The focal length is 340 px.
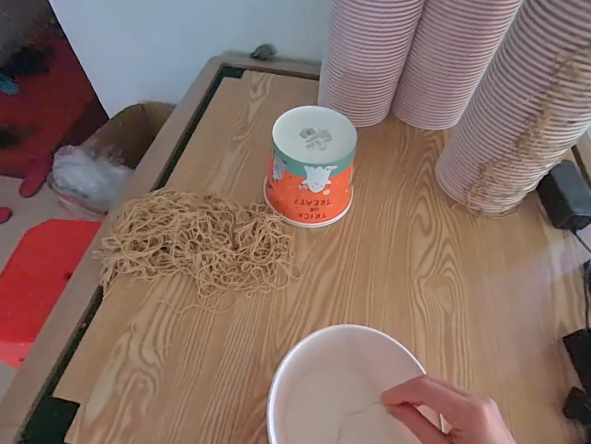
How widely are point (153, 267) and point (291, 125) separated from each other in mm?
311

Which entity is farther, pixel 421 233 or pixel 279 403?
pixel 421 233

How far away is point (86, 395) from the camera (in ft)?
1.438

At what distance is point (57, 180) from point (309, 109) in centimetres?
74.8

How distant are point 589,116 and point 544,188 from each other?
0.217 metres

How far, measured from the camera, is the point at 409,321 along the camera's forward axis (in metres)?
0.510

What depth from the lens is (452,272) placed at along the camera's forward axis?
1.823 feet

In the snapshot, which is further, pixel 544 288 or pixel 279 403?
pixel 544 288

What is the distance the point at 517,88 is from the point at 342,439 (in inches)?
20.51

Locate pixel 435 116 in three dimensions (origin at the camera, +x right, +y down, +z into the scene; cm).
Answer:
(30.5, -23.0, 73.6)

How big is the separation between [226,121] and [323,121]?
286 millimetres

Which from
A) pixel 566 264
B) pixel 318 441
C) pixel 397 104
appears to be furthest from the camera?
pixel 397 104

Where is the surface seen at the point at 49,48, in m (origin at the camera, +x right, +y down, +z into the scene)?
(-0.830, -0.586, 1.143)

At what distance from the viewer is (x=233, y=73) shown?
0.840 metres

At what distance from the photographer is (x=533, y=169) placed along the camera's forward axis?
528mm

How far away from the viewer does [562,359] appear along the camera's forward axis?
0.486 m

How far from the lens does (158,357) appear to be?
1.531 ft

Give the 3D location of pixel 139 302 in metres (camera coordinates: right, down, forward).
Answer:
(-0.235, 0.121, 0.508)

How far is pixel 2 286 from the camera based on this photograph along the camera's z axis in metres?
0.734

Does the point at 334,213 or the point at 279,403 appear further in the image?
the point at 334,213

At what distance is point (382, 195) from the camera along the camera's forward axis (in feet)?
2.120

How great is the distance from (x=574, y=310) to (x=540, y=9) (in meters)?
0.436

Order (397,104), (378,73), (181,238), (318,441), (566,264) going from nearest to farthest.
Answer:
(318,441)
(181,238)
(566,264)
(378,73)
(397,104)
